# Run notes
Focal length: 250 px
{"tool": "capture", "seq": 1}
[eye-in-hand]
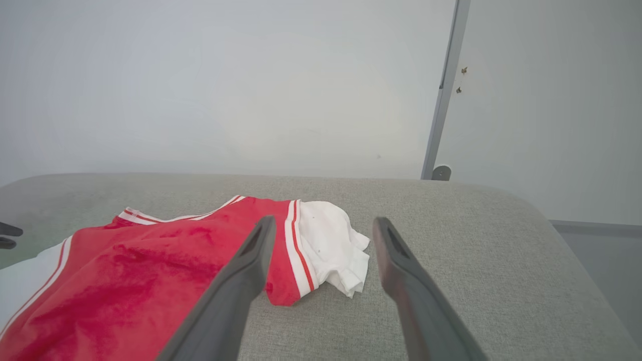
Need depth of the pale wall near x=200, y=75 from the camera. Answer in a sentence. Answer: The image puts the pale wall near x=200, y=75 at a depth of 503 millimeters.
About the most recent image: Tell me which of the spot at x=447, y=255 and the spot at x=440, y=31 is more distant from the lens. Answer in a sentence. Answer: Of the spot at x=447, y=255 and the spot at x=440, y=31, the one farther from the camera is the spot at x=440, y=31.
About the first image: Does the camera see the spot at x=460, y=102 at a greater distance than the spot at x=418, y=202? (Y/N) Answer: Y
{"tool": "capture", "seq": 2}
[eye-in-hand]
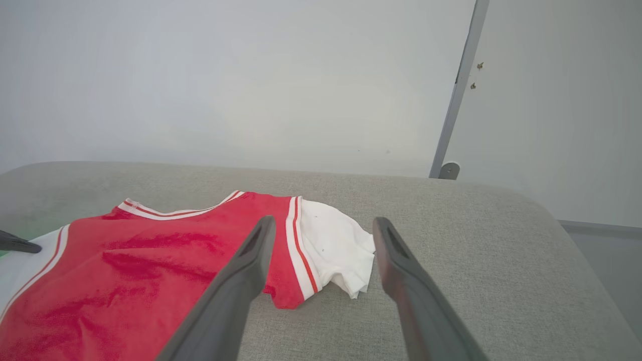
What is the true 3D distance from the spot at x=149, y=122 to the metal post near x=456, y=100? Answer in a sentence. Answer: The 3D distance between the spot at x=149, y=122 and the metal post near x=456, y=100 comes to 678 millimeters.
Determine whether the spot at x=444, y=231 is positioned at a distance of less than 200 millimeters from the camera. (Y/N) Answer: N
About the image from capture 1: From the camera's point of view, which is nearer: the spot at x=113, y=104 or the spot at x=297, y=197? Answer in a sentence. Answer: In the depth comparison of the spot at x=113, y=104 and the spot at x=297, y=197, the closer one is the spot at x=297, y=197.
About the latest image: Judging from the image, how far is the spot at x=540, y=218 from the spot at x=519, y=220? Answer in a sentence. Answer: In the real scene, the spot at x=540, y=218 and the spot at x=519, y=220 are separated by 36 millimeters, point to point.
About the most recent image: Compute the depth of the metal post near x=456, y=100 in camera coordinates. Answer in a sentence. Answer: The image puts the metal post near x=456, y=100 at a depth of 488 millimeters.
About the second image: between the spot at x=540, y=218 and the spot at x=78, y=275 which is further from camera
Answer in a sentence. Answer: Depth comparison of the spot at x=540, y=218 and the spot at x=78, y=275: the farther is the spot at x=540, y=218.
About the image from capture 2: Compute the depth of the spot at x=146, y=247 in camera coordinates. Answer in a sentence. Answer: The spot at x=146, y=247 sits 293 millimeters from the camera.
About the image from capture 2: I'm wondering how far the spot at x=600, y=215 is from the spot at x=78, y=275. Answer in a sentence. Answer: The spot at x=600, y=215 lies at a distance from the spot at x=78, y=275 of about 1046 millimeters.
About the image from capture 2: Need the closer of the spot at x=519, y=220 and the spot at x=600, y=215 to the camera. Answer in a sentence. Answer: Depth-wise, of the spot at x=519, y=220 and the spot at x=600, y=215, the nearer is the spot at x=519, y=220.
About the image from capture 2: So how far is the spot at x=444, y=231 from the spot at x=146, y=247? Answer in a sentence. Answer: The vector from the spot at x=444, y=231 to the spot at x=146, y=247 has a length of 357 millimeters.
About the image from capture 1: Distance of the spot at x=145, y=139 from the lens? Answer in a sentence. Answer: The range from the camera to the spot at x=145, y=139 is 602 millimeters.
